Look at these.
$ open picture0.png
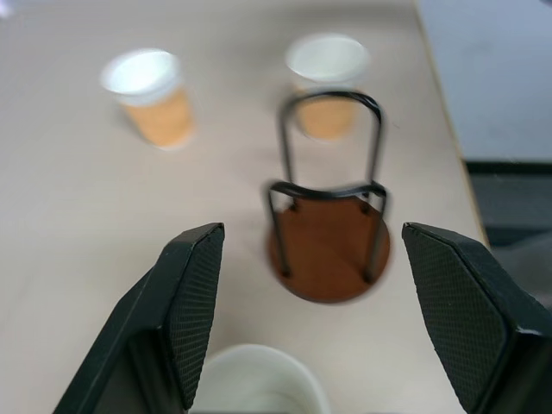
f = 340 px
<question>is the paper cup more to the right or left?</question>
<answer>left</answer>
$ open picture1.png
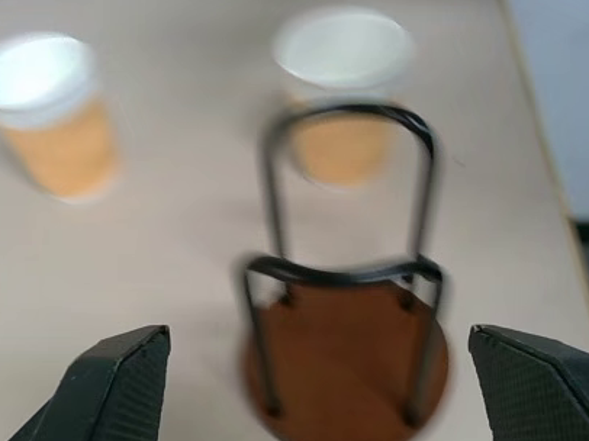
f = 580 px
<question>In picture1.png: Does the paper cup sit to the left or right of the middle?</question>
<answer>left</answer>
